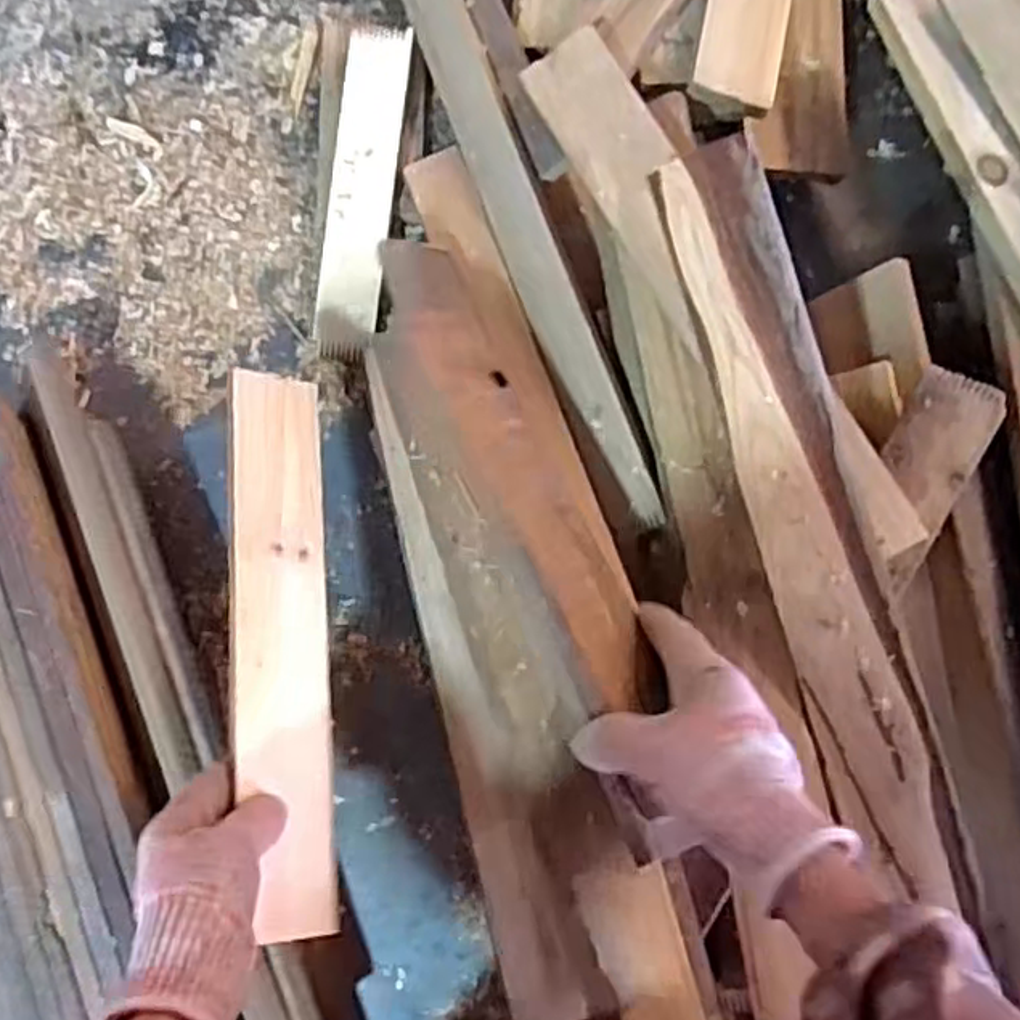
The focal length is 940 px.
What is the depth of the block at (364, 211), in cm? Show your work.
Edge pixels: (377, 27), (335, 359)
Real span ≈ 24.5 cm
Apparent span = √((377 − 335)² + (359 − 27)²) = 335 px
Depth = focal length × real span ÷ apparent span = 940 × 24.5 ÷ 335 = 68.7 cm
